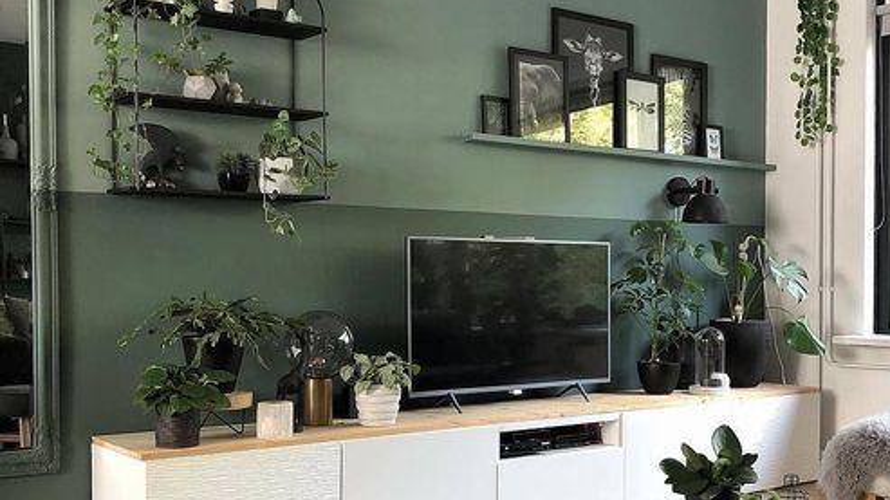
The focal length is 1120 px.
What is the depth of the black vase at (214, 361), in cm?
382.0
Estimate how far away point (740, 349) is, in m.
5.398
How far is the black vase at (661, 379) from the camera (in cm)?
508.2
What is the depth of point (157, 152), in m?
3.820
